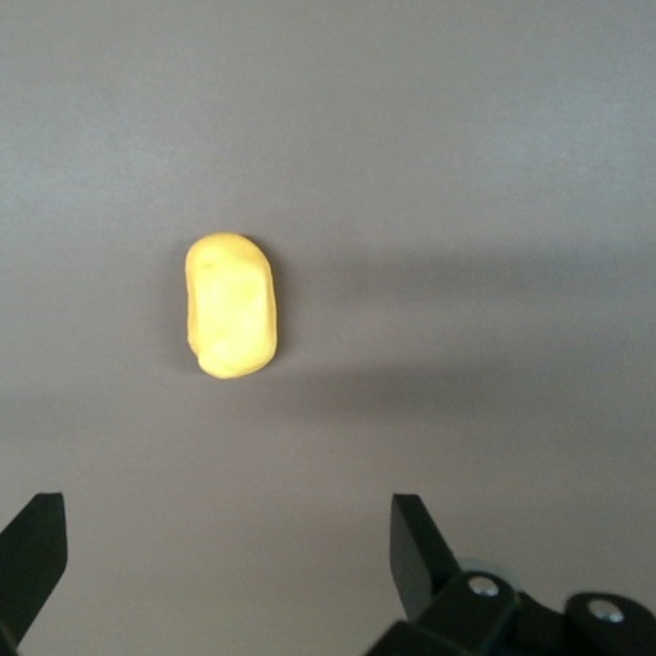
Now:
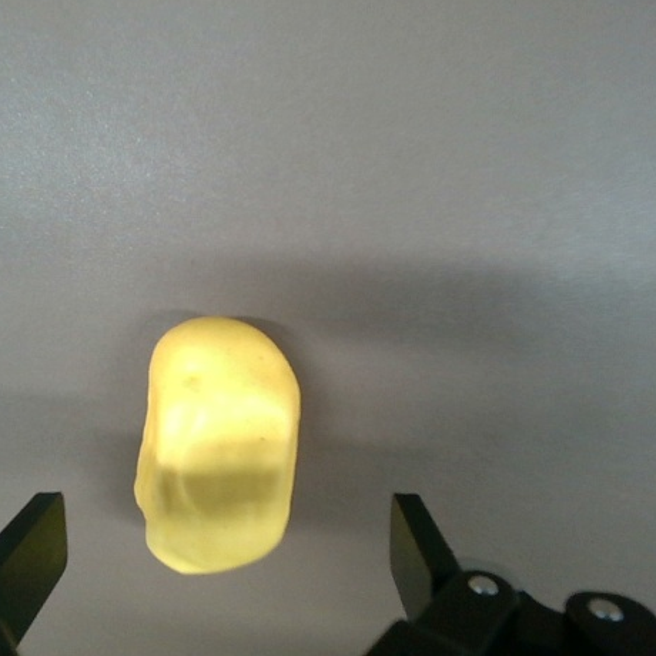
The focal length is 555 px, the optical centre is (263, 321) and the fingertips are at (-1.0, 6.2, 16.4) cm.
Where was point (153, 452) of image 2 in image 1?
[194, 313]
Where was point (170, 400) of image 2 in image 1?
[198, 278]
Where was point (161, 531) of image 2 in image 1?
[201, 355]
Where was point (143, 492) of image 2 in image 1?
[189, 339]
